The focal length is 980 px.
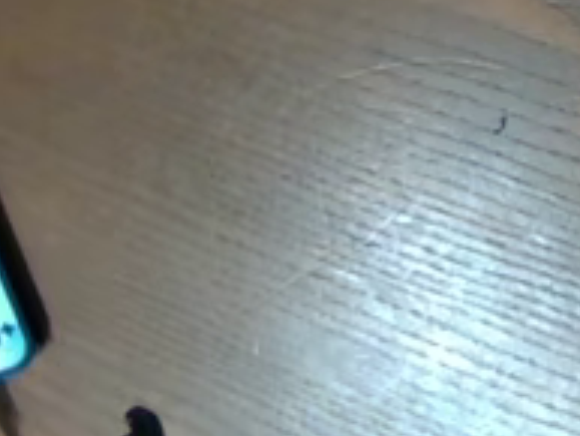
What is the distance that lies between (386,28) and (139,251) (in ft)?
0.337

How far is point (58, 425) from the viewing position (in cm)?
33.3

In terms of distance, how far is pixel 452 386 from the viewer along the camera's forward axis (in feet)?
0.866

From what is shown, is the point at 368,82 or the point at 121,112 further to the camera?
the point at 121,112

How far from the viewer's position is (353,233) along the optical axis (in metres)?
0.263

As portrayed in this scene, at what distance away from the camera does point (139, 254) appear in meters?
0.297

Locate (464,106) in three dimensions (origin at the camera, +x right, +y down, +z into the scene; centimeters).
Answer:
(4.3, -2.7, 23.8)

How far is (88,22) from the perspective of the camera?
0.280 meters

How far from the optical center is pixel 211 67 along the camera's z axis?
267 mm

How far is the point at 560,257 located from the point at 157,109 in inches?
4.61

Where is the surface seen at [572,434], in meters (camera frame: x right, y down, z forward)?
(0.074, 0.057, 0.252)

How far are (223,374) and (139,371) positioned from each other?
0.029 m

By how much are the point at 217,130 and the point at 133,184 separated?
3.3cm

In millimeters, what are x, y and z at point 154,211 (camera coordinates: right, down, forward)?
(-36, -2, 290)

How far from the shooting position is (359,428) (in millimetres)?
282

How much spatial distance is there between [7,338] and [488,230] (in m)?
0.155

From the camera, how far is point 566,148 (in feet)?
0.751

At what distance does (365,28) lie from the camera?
24.3cm

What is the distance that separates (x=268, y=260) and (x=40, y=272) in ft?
0.256
